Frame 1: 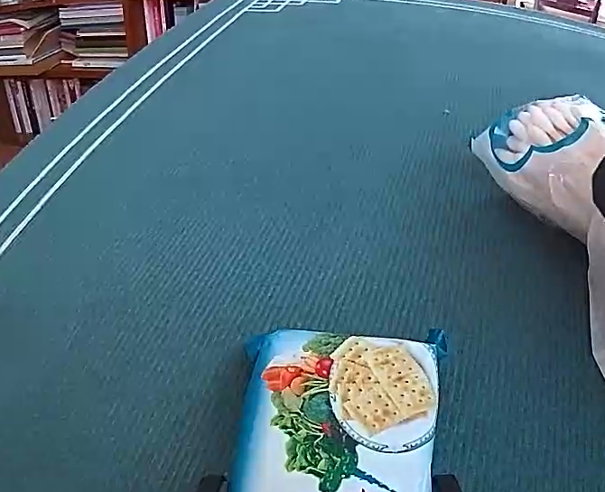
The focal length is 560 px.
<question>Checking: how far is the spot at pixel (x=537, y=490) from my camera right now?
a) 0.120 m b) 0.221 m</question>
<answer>a</answer>
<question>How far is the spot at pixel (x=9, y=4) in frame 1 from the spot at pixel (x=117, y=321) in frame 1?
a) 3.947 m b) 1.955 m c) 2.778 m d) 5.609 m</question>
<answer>b</answer>
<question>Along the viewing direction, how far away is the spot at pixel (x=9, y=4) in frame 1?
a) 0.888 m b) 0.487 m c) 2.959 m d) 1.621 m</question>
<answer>d</answer>
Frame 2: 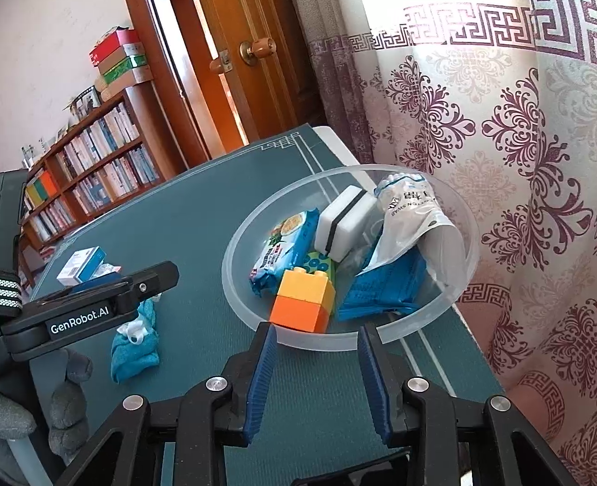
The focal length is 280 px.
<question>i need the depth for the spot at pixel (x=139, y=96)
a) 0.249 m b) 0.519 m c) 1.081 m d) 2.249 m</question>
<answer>c</answer>
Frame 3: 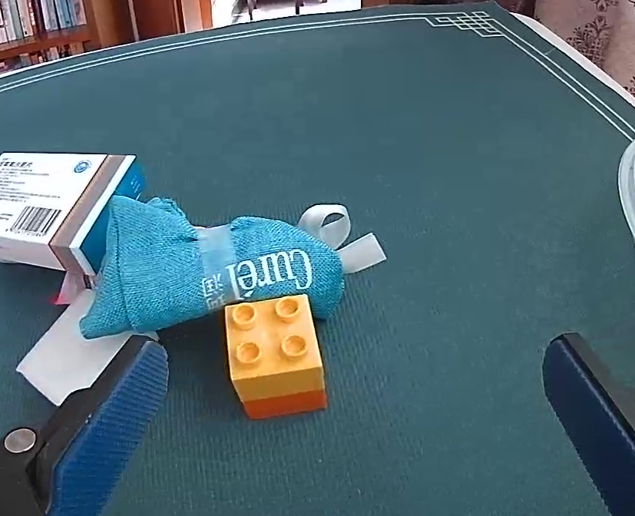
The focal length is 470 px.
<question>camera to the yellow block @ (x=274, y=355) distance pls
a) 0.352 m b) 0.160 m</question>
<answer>b</answer>
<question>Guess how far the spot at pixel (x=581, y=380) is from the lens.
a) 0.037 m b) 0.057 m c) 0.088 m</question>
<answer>c</answer>
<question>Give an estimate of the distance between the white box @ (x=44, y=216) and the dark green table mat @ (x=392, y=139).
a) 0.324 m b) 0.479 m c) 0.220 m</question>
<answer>c</answer>
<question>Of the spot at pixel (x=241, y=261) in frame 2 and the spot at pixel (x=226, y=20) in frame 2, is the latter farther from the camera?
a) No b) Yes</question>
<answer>b</answer>
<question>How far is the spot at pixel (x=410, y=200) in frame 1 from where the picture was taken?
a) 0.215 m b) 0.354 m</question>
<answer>a</answer>
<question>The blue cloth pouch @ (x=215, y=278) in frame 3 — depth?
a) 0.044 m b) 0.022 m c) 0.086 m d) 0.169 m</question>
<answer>d</answer>
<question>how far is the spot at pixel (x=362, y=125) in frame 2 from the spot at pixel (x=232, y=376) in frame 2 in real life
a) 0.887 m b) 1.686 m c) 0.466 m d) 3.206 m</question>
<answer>a</answer>
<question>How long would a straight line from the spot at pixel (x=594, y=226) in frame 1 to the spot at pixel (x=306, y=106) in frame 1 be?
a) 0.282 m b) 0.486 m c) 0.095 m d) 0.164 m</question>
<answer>d</answer>
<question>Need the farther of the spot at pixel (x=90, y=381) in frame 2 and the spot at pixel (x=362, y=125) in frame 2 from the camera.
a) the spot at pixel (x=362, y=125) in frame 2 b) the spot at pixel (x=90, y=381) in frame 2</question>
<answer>a</answer>
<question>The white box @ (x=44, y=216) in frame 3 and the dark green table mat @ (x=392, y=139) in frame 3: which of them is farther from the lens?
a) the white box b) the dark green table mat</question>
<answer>b</answer>
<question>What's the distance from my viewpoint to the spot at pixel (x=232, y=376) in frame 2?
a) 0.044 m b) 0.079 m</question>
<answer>b</answer>
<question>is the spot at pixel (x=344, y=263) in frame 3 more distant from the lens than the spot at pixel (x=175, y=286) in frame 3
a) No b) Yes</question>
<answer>b</answer>
